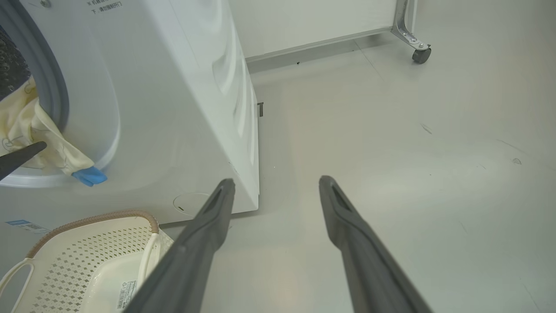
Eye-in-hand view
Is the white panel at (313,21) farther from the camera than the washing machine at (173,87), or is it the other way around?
the white panel
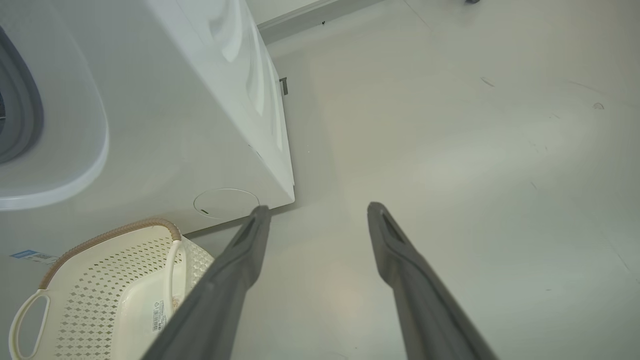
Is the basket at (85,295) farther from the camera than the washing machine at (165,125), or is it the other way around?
the basket
